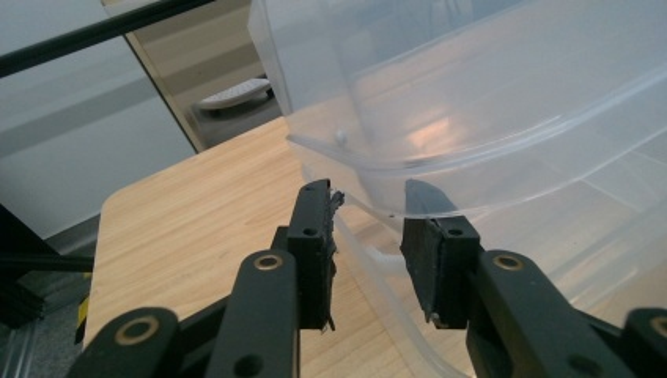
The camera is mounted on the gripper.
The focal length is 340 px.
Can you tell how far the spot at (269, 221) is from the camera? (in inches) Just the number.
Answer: 13.5
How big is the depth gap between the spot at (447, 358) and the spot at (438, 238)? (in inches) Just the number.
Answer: 5.3
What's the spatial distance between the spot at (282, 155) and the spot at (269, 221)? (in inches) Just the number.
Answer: 4.4
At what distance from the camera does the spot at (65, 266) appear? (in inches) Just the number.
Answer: 44.3
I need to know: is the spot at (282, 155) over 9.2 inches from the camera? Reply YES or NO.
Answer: YES.
